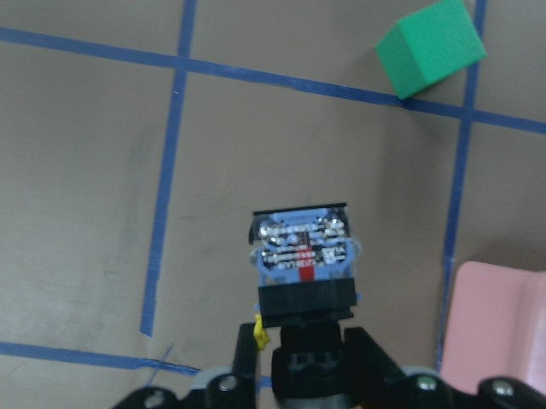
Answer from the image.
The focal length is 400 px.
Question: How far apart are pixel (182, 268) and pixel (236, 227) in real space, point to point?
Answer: approx 53 millimeters

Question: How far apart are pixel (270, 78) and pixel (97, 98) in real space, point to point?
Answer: approx 134 millimeters

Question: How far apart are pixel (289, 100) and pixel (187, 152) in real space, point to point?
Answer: approx 90 millimeters

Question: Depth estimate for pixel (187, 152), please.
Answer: That's 308 millimeters.

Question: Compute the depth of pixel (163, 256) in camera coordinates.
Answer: Its depth is about 309 millimeters.

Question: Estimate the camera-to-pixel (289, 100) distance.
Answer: The camera is 314 millimeters from pixel (289, 100).

